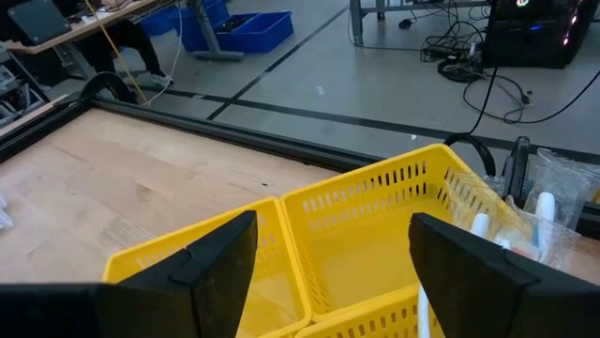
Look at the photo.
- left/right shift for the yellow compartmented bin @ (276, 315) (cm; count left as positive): 3.2
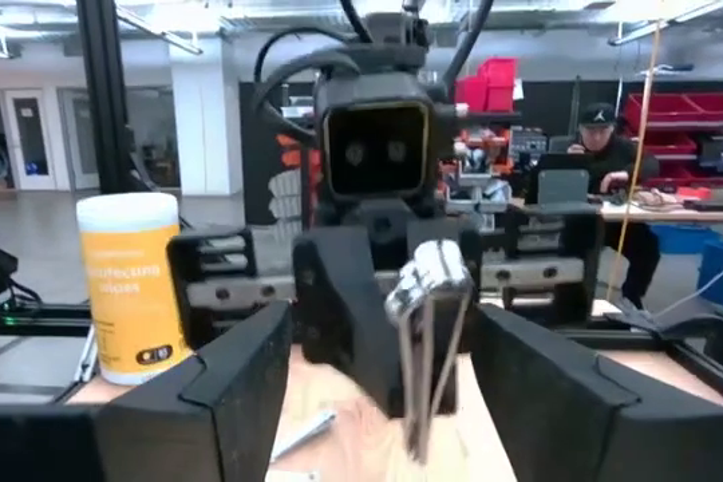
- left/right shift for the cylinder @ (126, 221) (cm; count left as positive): 23.4
